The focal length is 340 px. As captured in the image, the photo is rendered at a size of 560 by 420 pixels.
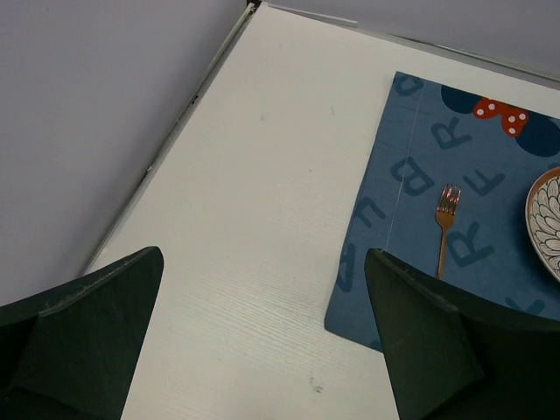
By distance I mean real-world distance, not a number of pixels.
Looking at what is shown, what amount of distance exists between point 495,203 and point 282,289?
309mm

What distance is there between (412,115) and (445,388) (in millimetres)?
501

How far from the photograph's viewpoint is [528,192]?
1.520 ft

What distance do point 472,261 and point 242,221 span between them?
289mm

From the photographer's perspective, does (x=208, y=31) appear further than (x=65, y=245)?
Yes

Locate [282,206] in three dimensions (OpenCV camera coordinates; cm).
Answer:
(0.7, -1.1, 44.5)

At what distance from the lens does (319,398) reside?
0.354m

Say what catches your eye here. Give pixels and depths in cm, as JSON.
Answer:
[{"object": "fork", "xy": [446, 219], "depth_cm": 44.2}, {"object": "mat", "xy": [378, 210], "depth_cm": 44.5}]

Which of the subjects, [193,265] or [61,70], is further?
[193,265]

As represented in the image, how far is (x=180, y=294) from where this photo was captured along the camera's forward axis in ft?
1.297

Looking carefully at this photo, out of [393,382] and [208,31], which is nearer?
[393,382]

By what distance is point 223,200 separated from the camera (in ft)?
1.468

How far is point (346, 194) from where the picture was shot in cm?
45.5

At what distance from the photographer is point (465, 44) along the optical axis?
58.4 cm

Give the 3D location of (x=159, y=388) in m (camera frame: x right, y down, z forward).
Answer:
(-0.122, 0.181, 0.354)

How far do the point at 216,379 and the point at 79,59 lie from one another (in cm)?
35.0

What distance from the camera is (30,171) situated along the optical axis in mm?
319

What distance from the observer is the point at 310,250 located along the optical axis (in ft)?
1.382
